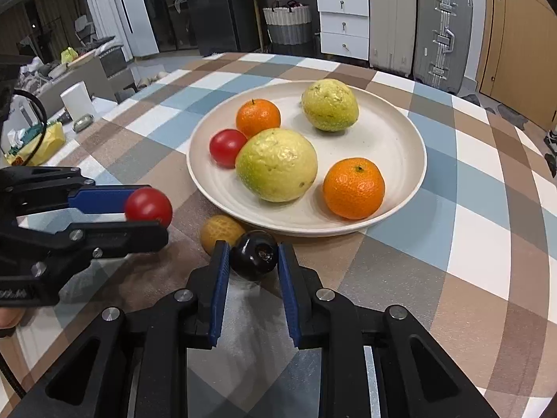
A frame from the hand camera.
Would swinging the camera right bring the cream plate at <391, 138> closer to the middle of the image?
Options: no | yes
yes
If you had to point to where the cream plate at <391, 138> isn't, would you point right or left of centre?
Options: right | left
left
